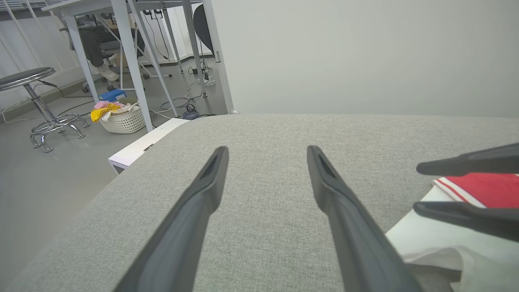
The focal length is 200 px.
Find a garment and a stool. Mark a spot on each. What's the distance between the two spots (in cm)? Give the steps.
Garment: at (112, 106), depth ≈ 125.1 cm
Stool: at (56, 123), depth ≈ 127.8 cm
Offset in the image plane ≈ 43.2 cm
Depth offset = 127.8 - 125.1 = 2.7 cm
Distance = √(offset in the image plane² + depth offset²) = √(43.2² + 2.7²) = 43.3 cm
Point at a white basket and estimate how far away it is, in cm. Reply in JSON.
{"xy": [125, 123], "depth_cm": 119.0}
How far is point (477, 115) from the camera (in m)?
0.531
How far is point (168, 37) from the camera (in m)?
2.395
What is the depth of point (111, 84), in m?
2.155
